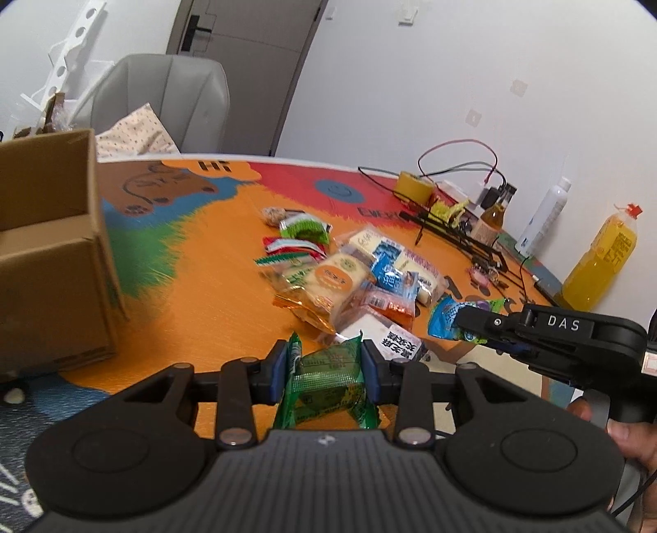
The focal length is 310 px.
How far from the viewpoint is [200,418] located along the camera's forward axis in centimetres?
16.7

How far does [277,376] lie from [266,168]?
1.561 ft

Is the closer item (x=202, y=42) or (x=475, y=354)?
(x=475, y=354)

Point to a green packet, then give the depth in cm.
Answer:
(329,381), 12.1 cm

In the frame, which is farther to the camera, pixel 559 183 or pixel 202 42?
pixel 202 42

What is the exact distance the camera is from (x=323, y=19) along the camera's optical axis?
1.45 meters

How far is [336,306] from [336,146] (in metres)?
1.43

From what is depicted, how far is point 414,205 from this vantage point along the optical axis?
0.59 meters

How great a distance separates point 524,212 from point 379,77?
89.6cm

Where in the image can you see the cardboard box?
(53,263)

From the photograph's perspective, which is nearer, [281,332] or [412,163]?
[281,332]

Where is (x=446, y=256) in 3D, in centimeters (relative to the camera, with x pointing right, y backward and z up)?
(19.9, -47.5, 3.0)

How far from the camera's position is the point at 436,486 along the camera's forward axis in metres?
0.04

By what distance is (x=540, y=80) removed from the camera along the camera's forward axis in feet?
2.01

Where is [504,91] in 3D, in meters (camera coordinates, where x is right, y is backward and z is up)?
(0.577, -0.728, 0.589)

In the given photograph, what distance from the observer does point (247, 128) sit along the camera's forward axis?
184.9 centimetres

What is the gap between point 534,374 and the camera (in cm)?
30.9

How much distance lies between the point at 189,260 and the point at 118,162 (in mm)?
282

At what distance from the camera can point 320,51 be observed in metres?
1.51

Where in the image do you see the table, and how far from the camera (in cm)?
(214, 304), 24.5 cm
